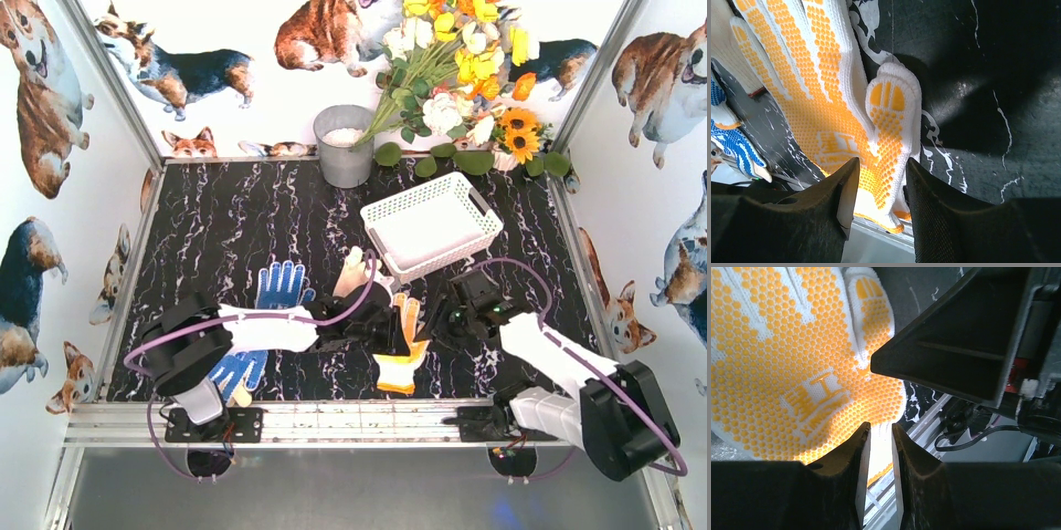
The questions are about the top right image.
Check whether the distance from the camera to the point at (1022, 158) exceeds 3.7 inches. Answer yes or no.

Yes.

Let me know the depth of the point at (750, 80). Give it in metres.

0.20 metres.

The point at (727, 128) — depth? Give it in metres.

0.35 metres.

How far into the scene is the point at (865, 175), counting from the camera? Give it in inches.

7 inches.

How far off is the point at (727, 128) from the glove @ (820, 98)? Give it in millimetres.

286 millimetres.

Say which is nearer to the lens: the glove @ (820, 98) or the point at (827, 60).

The point at (827, 60).

